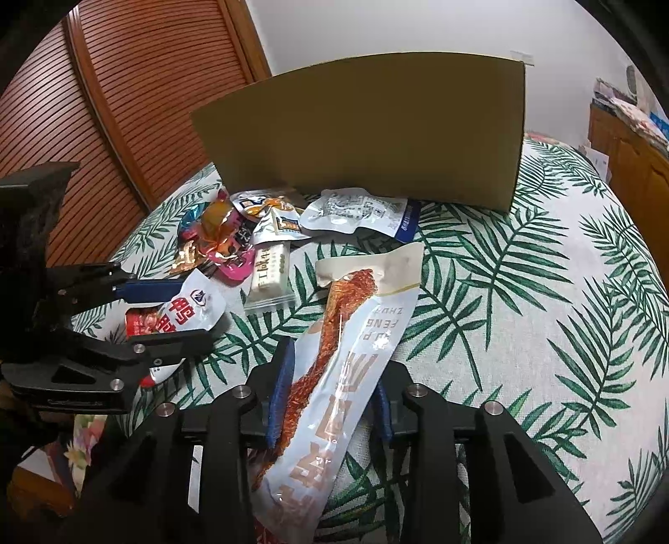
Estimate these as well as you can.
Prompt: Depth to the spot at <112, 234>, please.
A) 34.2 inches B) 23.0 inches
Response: B) 23.0 inches

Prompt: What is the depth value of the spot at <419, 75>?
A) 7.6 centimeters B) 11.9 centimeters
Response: B) 11.9 centimeters

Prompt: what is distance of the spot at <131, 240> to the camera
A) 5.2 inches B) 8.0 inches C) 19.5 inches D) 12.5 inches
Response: D) 12.5 inches

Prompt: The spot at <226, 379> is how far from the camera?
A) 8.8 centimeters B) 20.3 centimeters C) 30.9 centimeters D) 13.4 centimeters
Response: D) 13.4 centimeters

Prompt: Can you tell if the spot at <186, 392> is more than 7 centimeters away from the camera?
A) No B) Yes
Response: B) Yes

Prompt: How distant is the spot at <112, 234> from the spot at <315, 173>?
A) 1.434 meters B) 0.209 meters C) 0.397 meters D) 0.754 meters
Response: D) 0.754 meters

